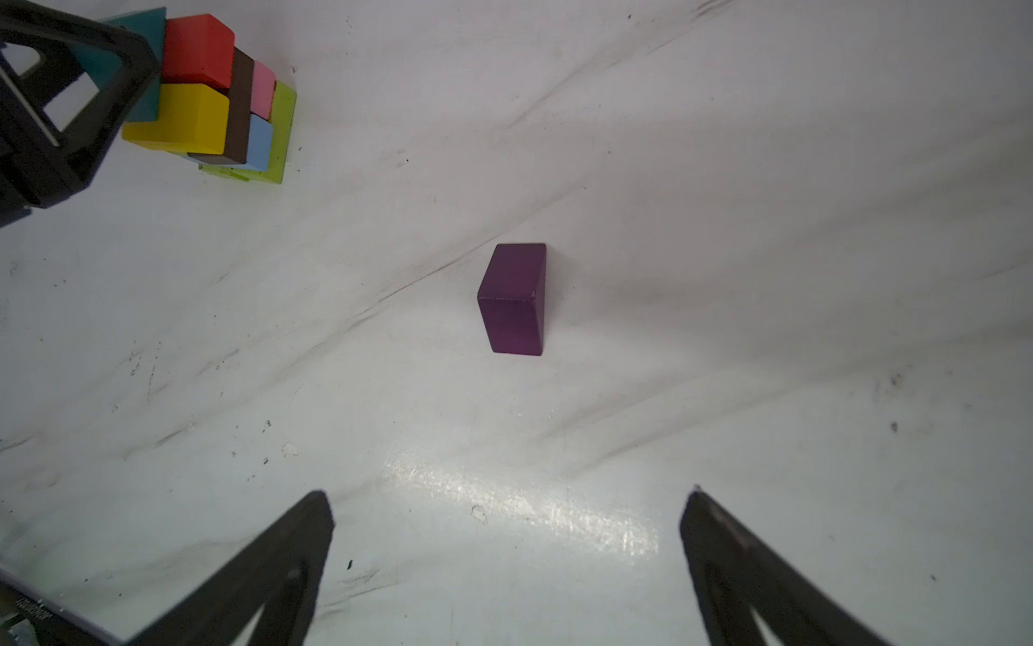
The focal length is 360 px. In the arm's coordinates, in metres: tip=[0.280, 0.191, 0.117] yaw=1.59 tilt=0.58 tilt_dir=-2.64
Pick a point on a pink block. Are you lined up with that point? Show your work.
Pink block: pixel (262, 92)
Spot straight below the gripper: (557, 413)
Gap right in the image: about -0.180 m
Gap up in the image: about 0.183 m
Image right, in the arm's axes = (cos(yaw), sin(yaw)) = (cos(1.59), sin(1.59)) = (-0.019, 1.000)
Image up, in the arm's axes = (-sin(yaw), cos(yaw)) = (-1.000, -0.019)
Move = gap right * image right + gap up * image up = -0.180 * (-0.019, 1.000) + 0.183 * (-1.000, -0.019) = (-0.180, -0.183) m
Target = tip + move = (0.280, 0.191) + (-0.180, -0.183) = (0.100, 0.008) m
Distance to move = sqrt((-0.180)^2 + (-0.183)^2) = 0.257 m
Lined up (within 0.02 m)? 0.257 >= 0.02, so no
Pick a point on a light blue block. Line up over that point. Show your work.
Light blue block: pixel (260, 140)
Spot straight below the gripper: (557, 413)
Gap right in the image: about -0.182 m
Gap up in the image: about 0.155 m
Image right, in the arm's axes = (cos(yaw), sin(yaw)) = (cos(1.59), sin(1.59)) = (-0.019, 1.000)
Image up, in the arm's axes = (-sin(yaw), cos(yaw)) = (-1.000, -0.019)
Move = gap right * image right + gap up * image up = -0.182 * (-0.019, 1.000) + 0.155 * (-1.000, -0.019) = (-0.152, -0.185) m
Target = tip + move = (0.280, 0.191) + (-0.152, -0.185) = (0.128, 0.006) m
Distance to move = sqrt((-0.152)^2 + (-0.185)^2) = 0.239 m
Already lined up (within 0.02 m)? 0.239 >= 0.02, so no
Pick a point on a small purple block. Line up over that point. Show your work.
Small purple block: pixel (511, 299)
Spot straight below the gripper: (557, 413)
Gap right in the image: about -0.017 m
Gap up in the image: about 0.056 m
Image right, in the arm's axes = (cos(yaw), sin(yaw)) = (cos(1.59), sin(1.59)) = (-0.019, 1.000)
Image up, in the arm's axes = (-sin(yaw), cos(yaw)) = (-1.000, -0.019)
Move = gap right * image right + gap up * image up = -0.017 * (-0.019, 1.000) + 0.056 * (-1.000, -0.019) = (-0.056, -0.018) m
Target = tip + move = (0.280, 0.191) + (-0.056, -0.018) = (0.224, 0.173) m
Distance to move = sqrt((-0.056)^2 + (-0.018)^2) = 0.059 m
Already lined up (within 0.02 m)? 0.059 >= 0.02, so no
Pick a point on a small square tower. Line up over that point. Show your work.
Small square tower: pixel (224, 106)
Spot straight below the gripper: (557, 413)
Gap right in the image: about -0.179 m
Gap up in the image: about 0.161 m
Image right, in the arm's axes = (cos(yaw), sin(yaw)) = (cos(1.59), sin(1.59)) = (-0.019, 1.000)
Image up, in the arm's axes = (-sin(yaw), cos(yaw)) = (-1.000, -0.019)
Move = gap right * image right + gap up * image up = -0.179 * (-0.019, 1.000) + 0.161 * (-1.000, -0.019) = (-0.158, -0.182) m
Target = tip + move = (0.280, 0.191) + (-0.158, -0.182) = (0.122, 0.009) m
Distance to move = sqrt((-0.158)^2 + (-0.182)^2) = 0.241 m
Already lined up (within 0.02 m)? 0.241 >= 0.02, so no
